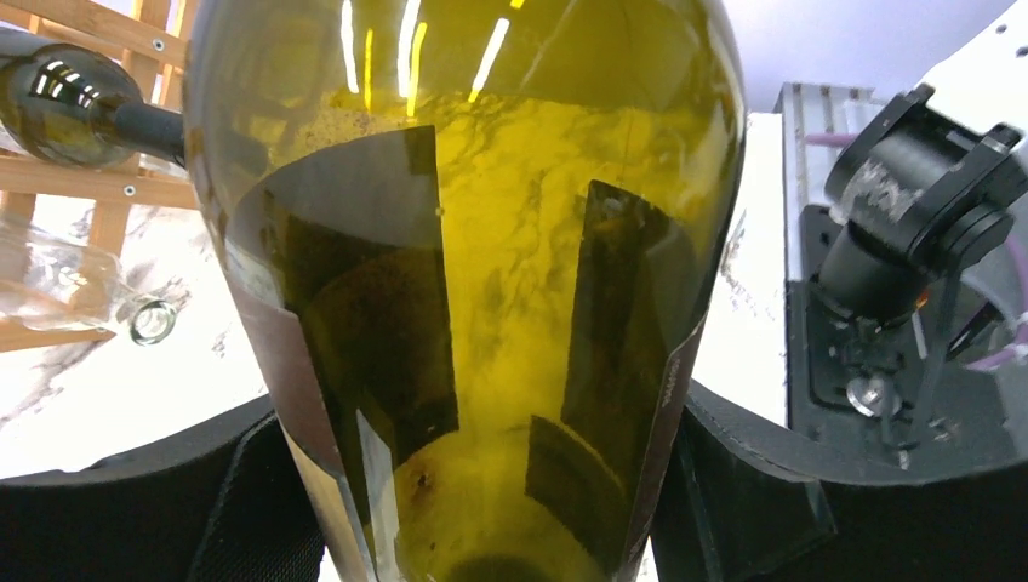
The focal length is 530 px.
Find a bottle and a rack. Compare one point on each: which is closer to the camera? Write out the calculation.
Bottle: at (469, 221), depth ≈ 5.7 cm
Rack: at (141, 39), depth ≈ 35.5 cm
Comparison: 5.7 < 35.5
Closer: bottle
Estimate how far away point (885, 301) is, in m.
0.346
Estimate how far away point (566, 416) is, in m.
0.069
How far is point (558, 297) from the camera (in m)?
0.061
